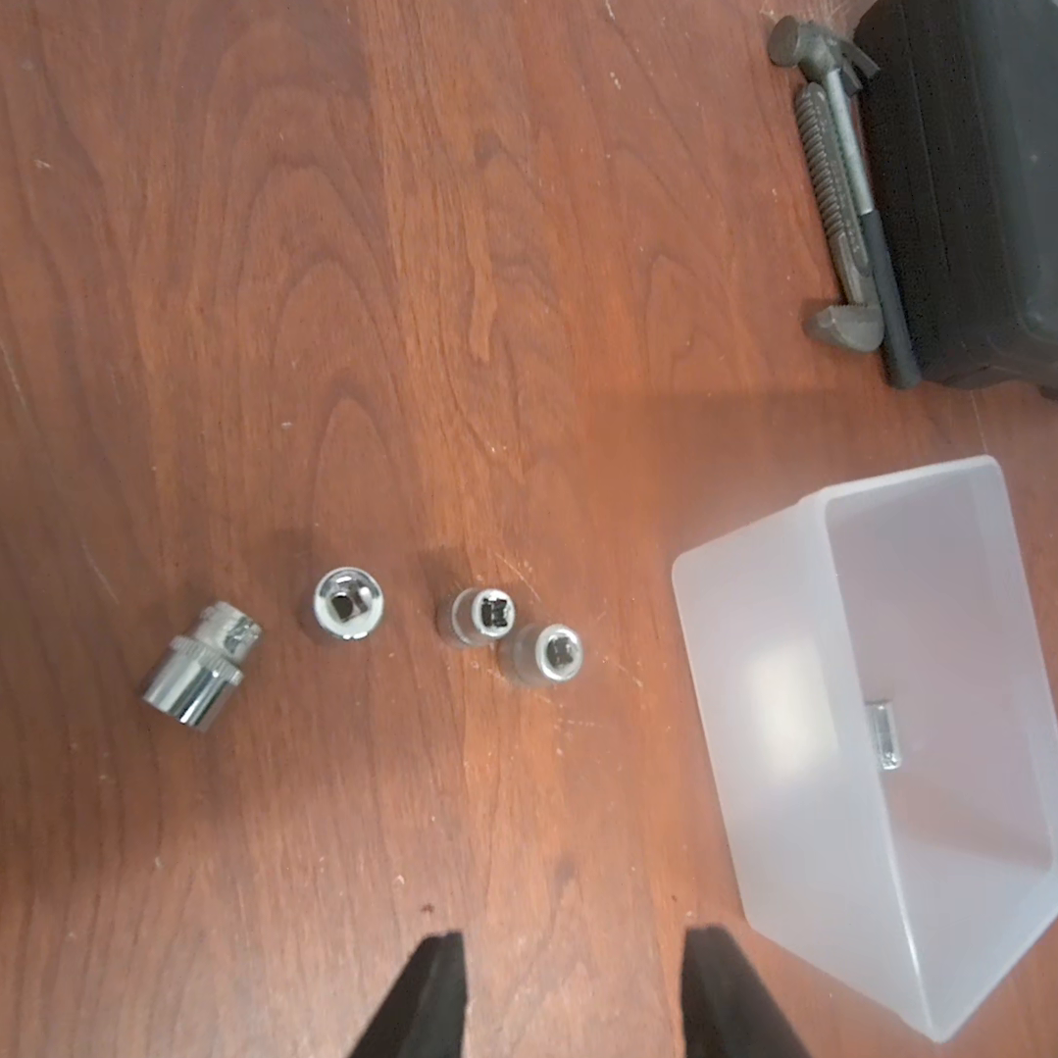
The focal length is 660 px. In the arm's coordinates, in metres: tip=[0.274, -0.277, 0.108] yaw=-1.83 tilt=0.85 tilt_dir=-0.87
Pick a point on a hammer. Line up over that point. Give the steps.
Hammer: pixel (806, 48)
Spot straight below the gripper: (382, 842)
Error right in the image ≈ 0.178 m
Error up in the image ≈ 0.322 m
Image right, in the arm's axes = (cos(yaw), sin(yaw)) = (cos(-1.83), sin(-1.83)) = (-0.256, -0.967)
Image up, in the arm's axes = (-sin(yaw), cos(yaw)) = (0.967, -0.256)
Move = error right × image right + error up × image up = 0.178 × (-0.256, -0.967) + 0.322 × (0.967, -0.256) = (0.266, -0.255) m
New position = tip + move = (0.274, -0.277) + (0.266, -0.255) = (0.540, -0.532) m
Length of the move = √(0.266² + (-0.255)²) = 0.368 m
Lined up before moving (within 0.02 m)? 0.368 ≥ 0.02, so no
